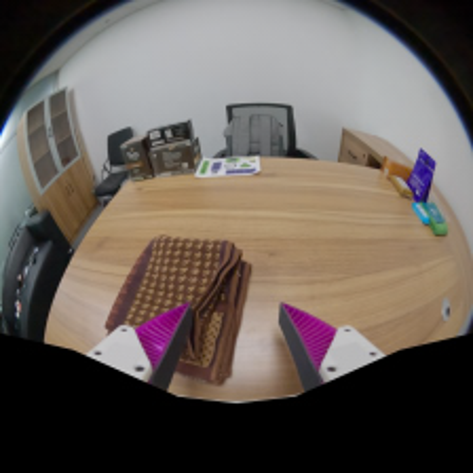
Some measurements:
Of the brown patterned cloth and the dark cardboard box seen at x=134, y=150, the dark cardboard box is taller.
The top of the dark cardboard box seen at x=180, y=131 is 160 mm above the tabletop.
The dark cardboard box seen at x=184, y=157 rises 91 mm from the tabletop.
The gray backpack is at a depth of 866 mm.
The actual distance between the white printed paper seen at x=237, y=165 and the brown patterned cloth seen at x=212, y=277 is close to 417 mm.
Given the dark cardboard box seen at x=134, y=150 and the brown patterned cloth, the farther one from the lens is the dark cardboard box.
